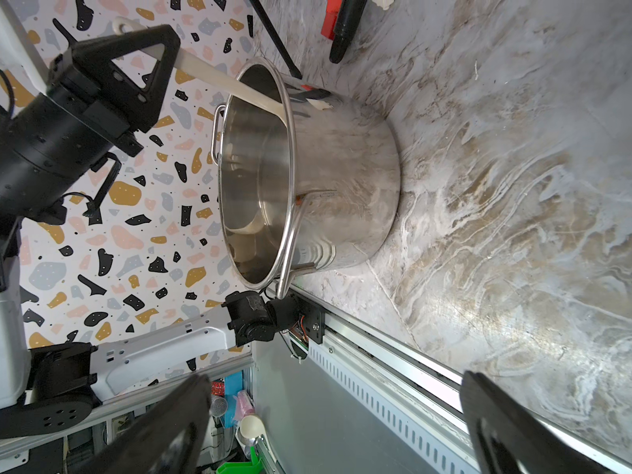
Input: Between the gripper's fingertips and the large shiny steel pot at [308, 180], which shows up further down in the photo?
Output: The gripper's fingertips.
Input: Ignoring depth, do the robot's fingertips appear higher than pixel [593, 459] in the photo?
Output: Yes.
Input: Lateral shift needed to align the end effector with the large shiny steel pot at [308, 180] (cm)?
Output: Left: 3.1 cm.
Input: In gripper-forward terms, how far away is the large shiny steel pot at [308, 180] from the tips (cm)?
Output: 18.5 cm.
